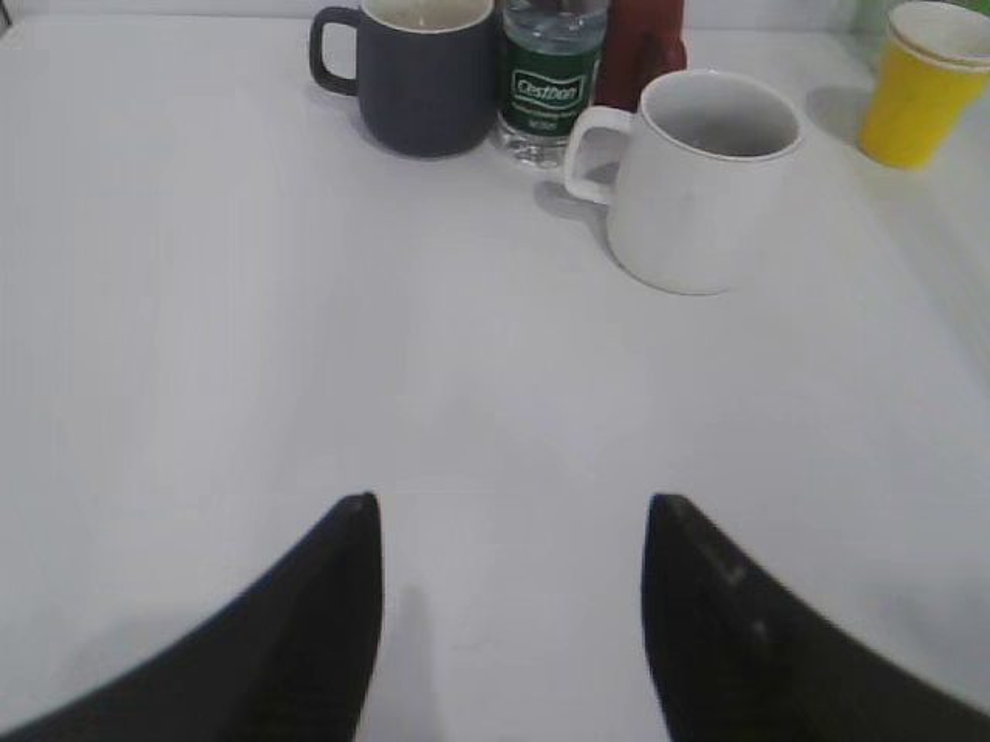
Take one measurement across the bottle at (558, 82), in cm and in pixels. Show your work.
Actual span: about 5.5 cm
Edges: (502, 80), (595, 84)
Span in the image = sqrt((595 - 502)^2 + (84 - 80)^2) = 93 px
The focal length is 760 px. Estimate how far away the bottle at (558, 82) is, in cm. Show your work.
Depth = focal length * actual span / span in the image = 760 * 5.5 / 93 = 44.9 cm
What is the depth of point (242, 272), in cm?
40.7
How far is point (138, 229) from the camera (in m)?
0.425
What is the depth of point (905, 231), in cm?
46.3
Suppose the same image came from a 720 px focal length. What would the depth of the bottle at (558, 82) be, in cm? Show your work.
Depth = focal length * actual span / span in the image = 720 * 5.5 / 93 = 42.6 cm
